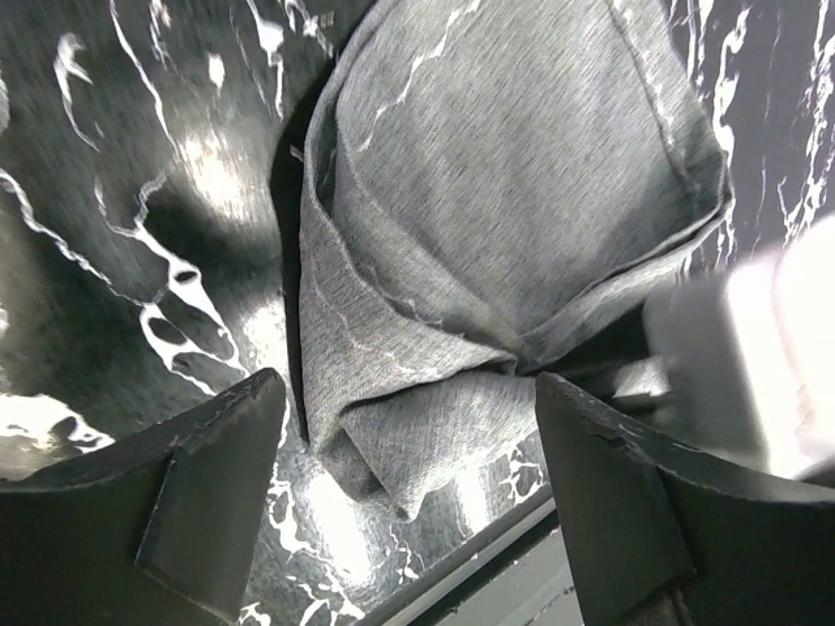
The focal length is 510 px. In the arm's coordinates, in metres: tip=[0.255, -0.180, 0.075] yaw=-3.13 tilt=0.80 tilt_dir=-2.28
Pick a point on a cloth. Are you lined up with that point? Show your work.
Cloth: pixel (514, 162)
Going straight down, the gripper lands at: (340, 337)
Gap right in the picture ≈ 0.097 m
Gap up in the picture ≈ 0.063 m
Picture right, in the arm's axes = (cos(yaw), sin(yaw)) = (cos(-3.13), sin(-3.13)) = (-1.000, -0.012)
Picture up, in the arm's axes = (-sin(yaw), cos(yaw)) = (0.012, -1.000)
Move = gap right × picture right + gap up × picture up = 0.097 × (-1.000, -0.012) + 0.063 × (0.012, -1.000) = (-0.096, -0.064) m
Target = tip + move = (0.255, -0.180) + (-0.096, -0.064) = (0.159, -0.244) m
Distance to move = √((-0.096)² + (-0.064)²) = 0.115 m
Lined up (within 0.02 m)? 0.115 ≥ 0.02, so no
